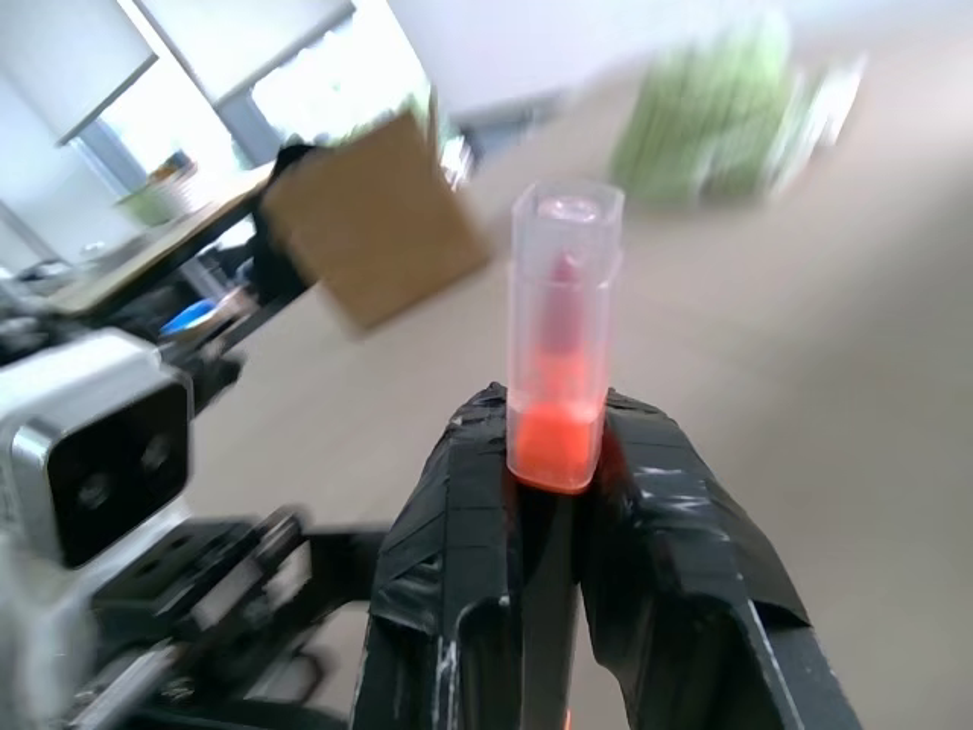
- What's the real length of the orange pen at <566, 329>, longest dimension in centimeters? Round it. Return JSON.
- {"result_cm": 3}
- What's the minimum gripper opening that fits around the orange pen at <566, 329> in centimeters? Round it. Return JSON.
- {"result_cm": 1}
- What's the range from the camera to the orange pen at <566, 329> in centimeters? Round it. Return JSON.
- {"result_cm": 6}
